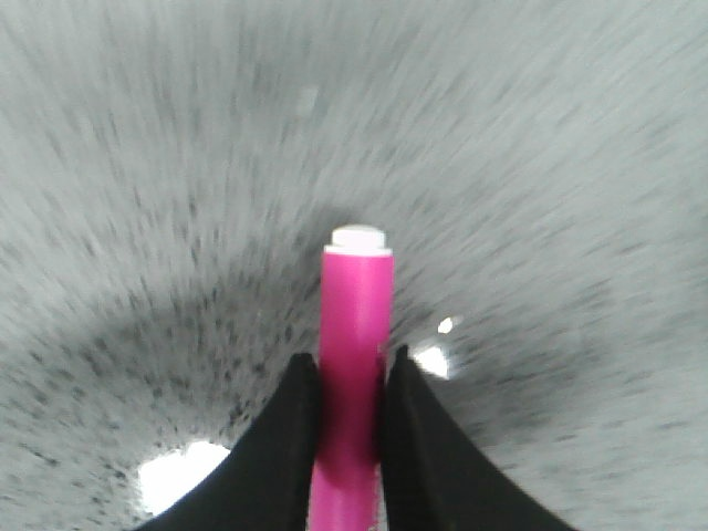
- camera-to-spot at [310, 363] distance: 11.0 cm
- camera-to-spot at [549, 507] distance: 16.0 cm
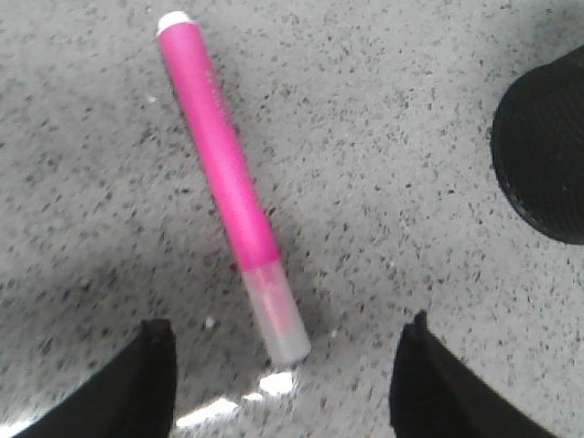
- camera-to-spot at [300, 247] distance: 21.4 cm
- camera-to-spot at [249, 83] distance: 21.5 cm
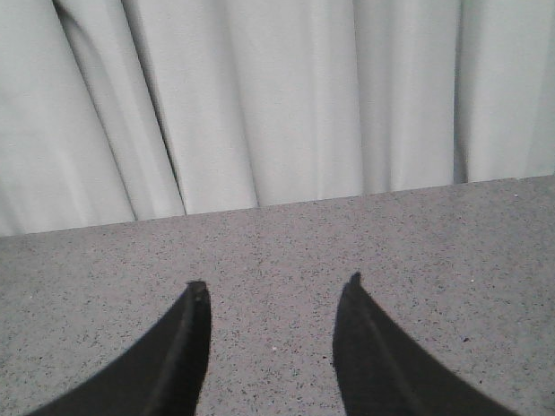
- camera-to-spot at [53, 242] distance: 61.5 cm
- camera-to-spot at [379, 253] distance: 54.1 cm
